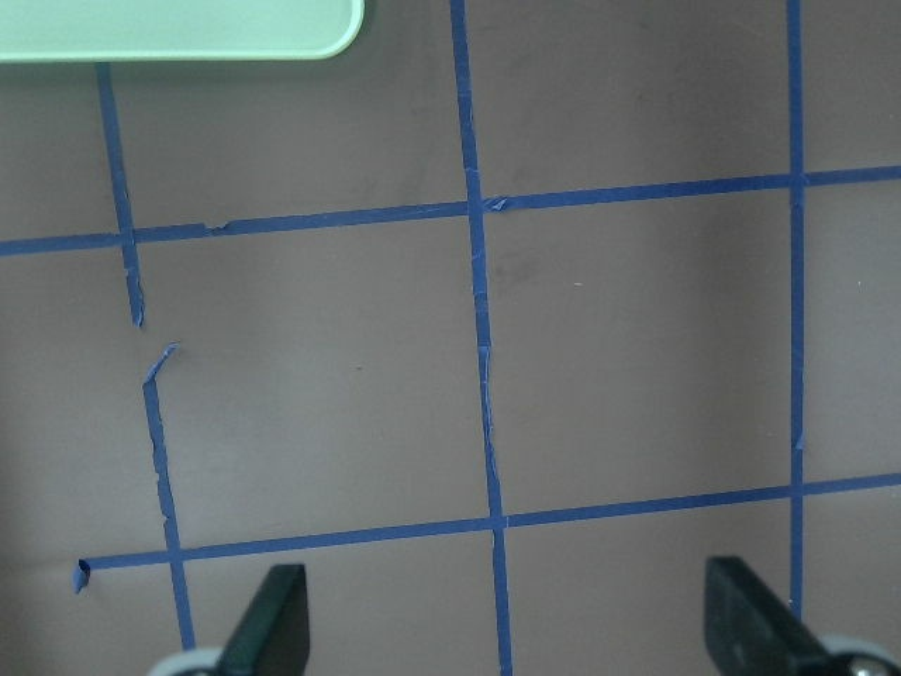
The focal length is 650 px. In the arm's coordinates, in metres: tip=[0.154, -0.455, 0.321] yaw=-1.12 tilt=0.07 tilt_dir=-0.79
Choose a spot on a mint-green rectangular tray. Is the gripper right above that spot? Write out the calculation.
Mint-green rectangular tray: at (169, 28)
Spot straight below the gripper: (446, 382)
Error right in the image ≈ -0.178 m
Error up in the image ≈ 0.246 m
Image right, in the arm's axes = (cos(yaw), sin(yaw)) = (cos(-1.12), sin(-1.12)) = (0.436, -0.900)
Image up, in the arm's axes = (-sin(yaw), cos(yaw)) = (0.900, 0.436)
Move = error right × image right + error up × image up = -0.178 × (0.436, -0.900) + 0.246 × (0.900, 0.436) = (0.144, 0.267) m
Target = tip + move = (0.154, -0.455) + (0.144, 0.267) = (0.298, -0.188) m
Distance to move = √(0.144² + 0.267²) = 0.303 m
Lined up (within 0.02 m)? 0.303 ≥ 0.02, so no
